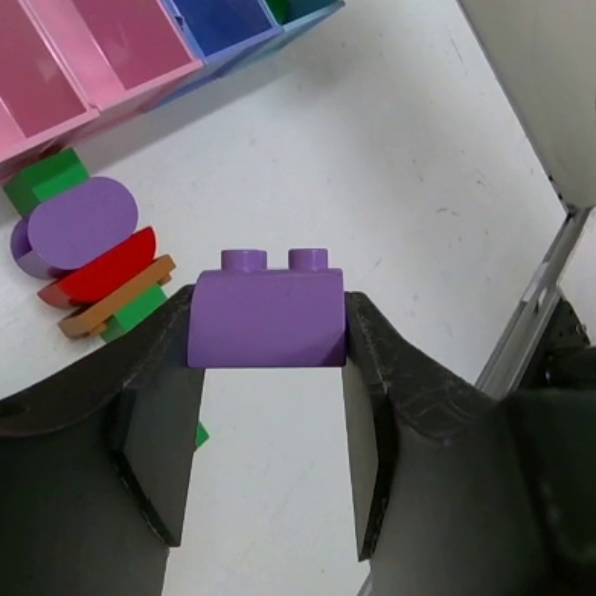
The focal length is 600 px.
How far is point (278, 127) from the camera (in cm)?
46.6
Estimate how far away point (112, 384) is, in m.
0.086
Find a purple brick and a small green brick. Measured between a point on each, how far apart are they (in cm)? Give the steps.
Purple brick: pixel (256, 317), depth: about 12.0 cm
Small green brick: pixel (54, 176), depth: about 31.0 cm
Gap in the image plane: about 12.7 cm
Depth gap = 31.0 - 12.0 = 19.0 cm
Straight-line distance = sqrt(gap in the image plane^2 + depth gap^2) = sqrt(12.7^2 + 19.0^2) = 22.9 cm
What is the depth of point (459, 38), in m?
0.686
